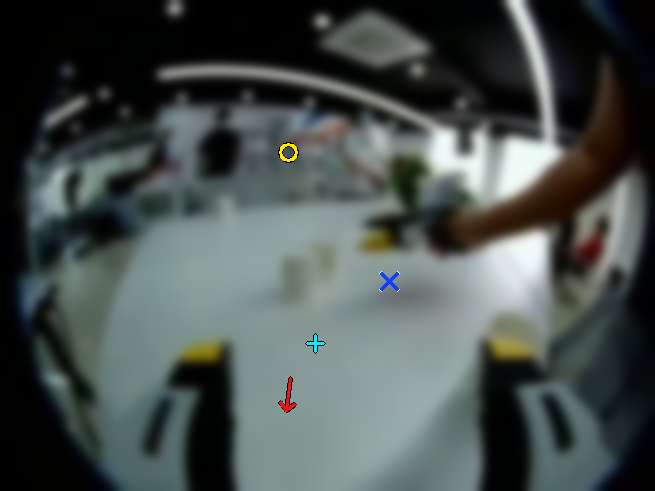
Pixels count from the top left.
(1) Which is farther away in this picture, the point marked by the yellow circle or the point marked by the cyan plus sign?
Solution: the point marked by the yellow circle
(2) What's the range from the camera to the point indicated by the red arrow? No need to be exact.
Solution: 7 inches
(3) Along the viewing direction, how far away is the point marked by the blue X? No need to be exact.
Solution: 18 inches
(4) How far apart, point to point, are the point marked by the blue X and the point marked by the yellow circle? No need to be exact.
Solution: 206 inches
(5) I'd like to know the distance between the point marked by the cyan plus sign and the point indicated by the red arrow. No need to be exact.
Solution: 4 inches
